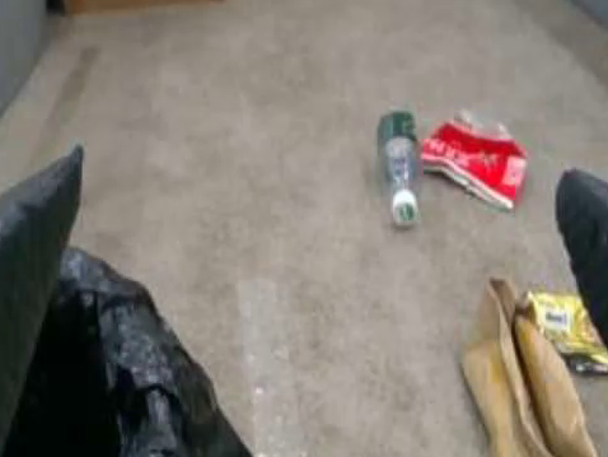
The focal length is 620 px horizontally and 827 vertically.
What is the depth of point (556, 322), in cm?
65.1
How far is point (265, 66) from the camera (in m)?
1.23
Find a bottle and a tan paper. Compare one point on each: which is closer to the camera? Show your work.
Bottle: pixel (396, 130), depth ≈ 88.3 cm
Tan paper: pixel (545, 455), depth ≈ 50.5 cm
Depths: 50.5 < 88.3
Answer: tan paper
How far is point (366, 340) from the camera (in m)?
0.67
